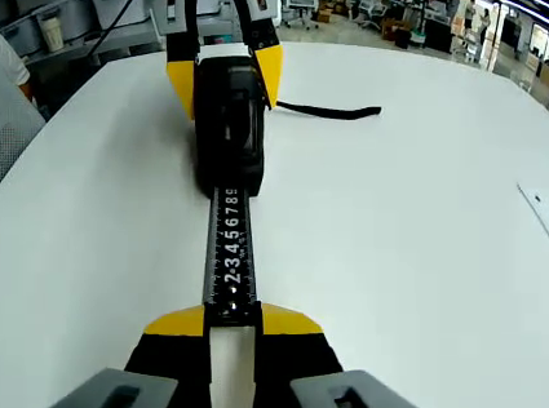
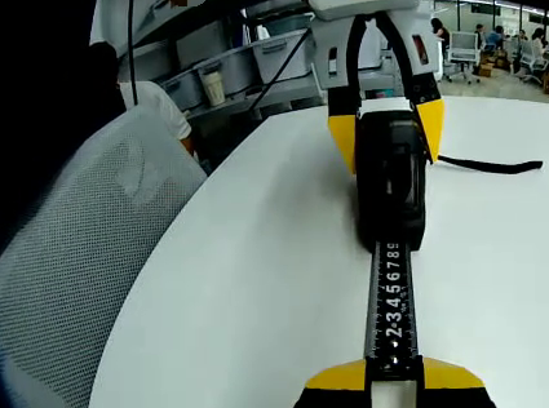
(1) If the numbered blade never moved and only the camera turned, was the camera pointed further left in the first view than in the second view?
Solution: no
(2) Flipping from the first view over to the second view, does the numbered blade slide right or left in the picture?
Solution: right
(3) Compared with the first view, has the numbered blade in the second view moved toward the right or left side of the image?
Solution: right
